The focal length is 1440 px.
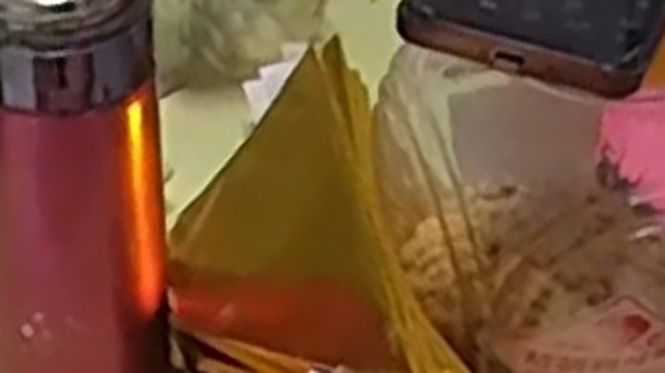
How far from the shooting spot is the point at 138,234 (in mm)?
499

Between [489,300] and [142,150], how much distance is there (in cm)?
12.8

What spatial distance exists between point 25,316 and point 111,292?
3.0 cm

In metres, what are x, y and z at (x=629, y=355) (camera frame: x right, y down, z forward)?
(0.102, 0.058, 0.495)

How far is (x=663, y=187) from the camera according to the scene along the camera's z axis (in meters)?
0.58

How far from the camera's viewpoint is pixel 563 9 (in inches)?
16.67

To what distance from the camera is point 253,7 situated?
72.3 cm

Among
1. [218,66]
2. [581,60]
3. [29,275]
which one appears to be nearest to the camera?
[581,60]

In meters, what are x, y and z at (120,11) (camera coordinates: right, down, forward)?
(-0.064, -0.053, 0.436)

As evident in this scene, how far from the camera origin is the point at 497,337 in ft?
1.63

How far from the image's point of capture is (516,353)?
19.66 inches

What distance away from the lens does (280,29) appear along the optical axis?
731mm

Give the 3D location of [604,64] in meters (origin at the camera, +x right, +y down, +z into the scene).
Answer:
(0.077, -0.035, 0.405)

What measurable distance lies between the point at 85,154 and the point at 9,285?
0.205 feet

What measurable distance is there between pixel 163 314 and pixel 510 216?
149 mm

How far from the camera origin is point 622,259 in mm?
561

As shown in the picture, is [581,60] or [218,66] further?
[218,66]

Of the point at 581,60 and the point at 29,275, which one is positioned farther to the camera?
the point at 29,275

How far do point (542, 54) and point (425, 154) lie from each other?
0.19 m

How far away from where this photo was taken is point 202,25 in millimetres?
718

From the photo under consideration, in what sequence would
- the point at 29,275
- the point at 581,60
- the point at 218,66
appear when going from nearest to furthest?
1. the point at 581,60
2. the point at 29,275
3. the point at 218,66

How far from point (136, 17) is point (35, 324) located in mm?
115
